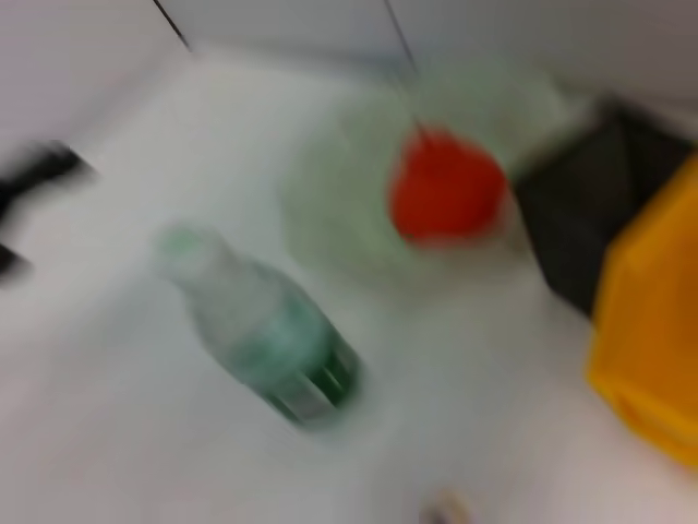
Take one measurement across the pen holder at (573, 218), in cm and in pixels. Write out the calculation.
Physical size ≈ 10.1 cm
Opposite edges: (541, 267), (640, 111)
Size in the image = √((640 − 541)² + (267 − 111)²) = 185 px
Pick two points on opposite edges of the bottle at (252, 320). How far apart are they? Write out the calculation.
Physical size ≈ 5.6 cm
Opposite edges: (219, 362), (288, 276)
Size in the image = √((288 − 219)² + (362 − 276)²) = 110 px
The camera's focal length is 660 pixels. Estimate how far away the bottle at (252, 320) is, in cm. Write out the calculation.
Depth = focal length × physical size ÷ size in the image = 660 × 5.6 ÷ 110 = 33.6 cm
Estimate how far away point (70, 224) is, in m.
0.682
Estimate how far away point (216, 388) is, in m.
0.462
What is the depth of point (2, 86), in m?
0.786
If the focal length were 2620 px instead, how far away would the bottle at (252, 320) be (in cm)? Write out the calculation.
Depth = focal length × physical size ÷ size in the image = 2620 × 5.6 ÷ 110 = 133.4 cm
